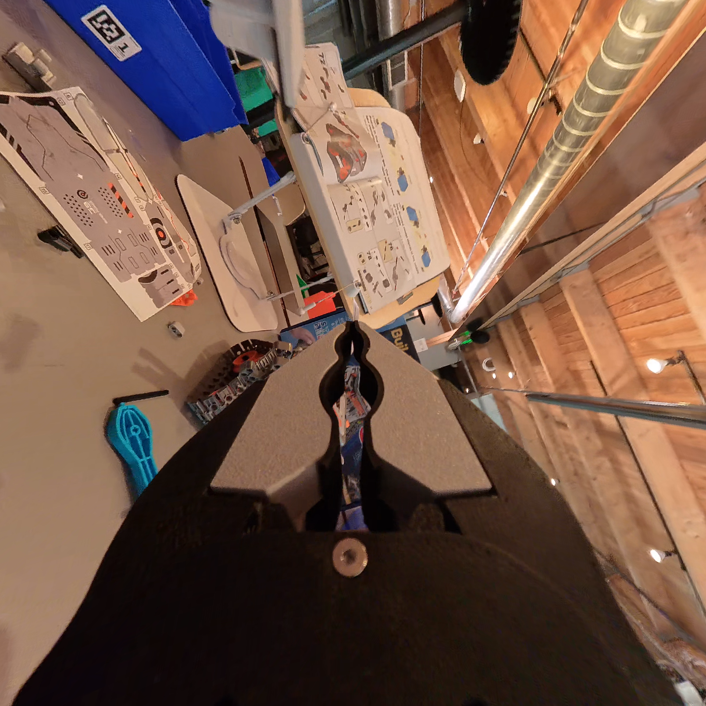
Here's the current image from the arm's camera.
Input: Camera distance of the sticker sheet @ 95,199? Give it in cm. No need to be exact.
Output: Approx. 24 centimetres.
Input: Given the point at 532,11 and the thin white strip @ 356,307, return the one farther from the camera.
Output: The point at 532,11.
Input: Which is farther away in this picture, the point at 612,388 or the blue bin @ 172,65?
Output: The point at 612,388.
